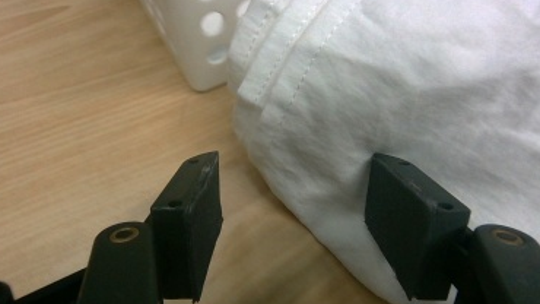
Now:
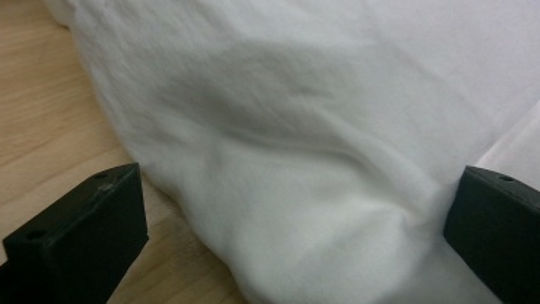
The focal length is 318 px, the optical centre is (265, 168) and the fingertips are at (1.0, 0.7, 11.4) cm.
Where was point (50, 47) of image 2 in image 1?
[187, 109]
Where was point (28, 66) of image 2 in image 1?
[172, 128]
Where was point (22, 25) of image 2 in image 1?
[162, 91]
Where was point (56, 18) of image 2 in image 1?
[191, 83]
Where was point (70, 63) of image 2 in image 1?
[206, 122]
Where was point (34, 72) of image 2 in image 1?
[177, 132]
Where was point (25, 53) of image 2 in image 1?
[168, 116]
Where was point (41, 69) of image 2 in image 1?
[183, 129]
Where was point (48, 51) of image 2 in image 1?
[187, 113]
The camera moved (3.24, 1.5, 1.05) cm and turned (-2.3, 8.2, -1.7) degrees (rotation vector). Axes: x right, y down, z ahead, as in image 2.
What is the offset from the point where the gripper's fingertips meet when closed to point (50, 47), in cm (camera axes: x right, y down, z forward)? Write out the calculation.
Match in image 1: (187, 109)
Lens distortion: small
Without the rotation = (187, 109) rotated by (2.3, -8.2, 1.7) degrees = (138, 89)
Disparity in x = 138 - 50 = 88 px
Pixels from centre = 138 - 265 = -127 px
Depth = (focal length * move right - pixels from centre * move ahead) / disparity = (318 * 3.24 - (-127) * 1.05) / 88 = (1030.32 - (-133.35)) / 88 = 1163.67 / 88 = 13.2 cm
Right of the camera ≈ -9.1 cm
Down from the camera ≈ -5.1 cm
Offset = (right, down, depth) - fingertips = (-9.1, -5.1, 13.2) - (1.0, 0.7, 11.4) = (-10.1, -5.8, 1.8) cm
Would closing now pinch that exact spot? no
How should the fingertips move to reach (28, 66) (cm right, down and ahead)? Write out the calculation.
Match in image 1: (172, 128)
Lens distortion: small
Without the rotation = (172, 128) rotated by (2.3, -8.2, 1.7) degrees = (121, 109)
Disparity in x = 121 - 28 = 93 px
Pixels from centre = 121 - 265 = -144 px
Depth = (focal length * move right - pixels from centre * move ahead) / disparity = (318 * 3.24 - (-144) * 1.05) / 93 = (1030.32 - (-151.2)) / 93 = 1181.52 / 93 = 12.7 cm
Right of the camera = (x - centre x) * depth / focal length = (28 - 265) * 12.7 / 318 = -9.5 cm
Down from the camera = (y - centre y) * depth / focal length = (66 - 168) * 12.7 / 318 = -4.1 cm
Offset = (right, down, depth) - fingertips = (-9.5, -4.1, 12.7) - (1.0, 0.7, 11.4) = (-10.5, -4.8, 1.3) cm
Would closing now pinch that exact spot? no
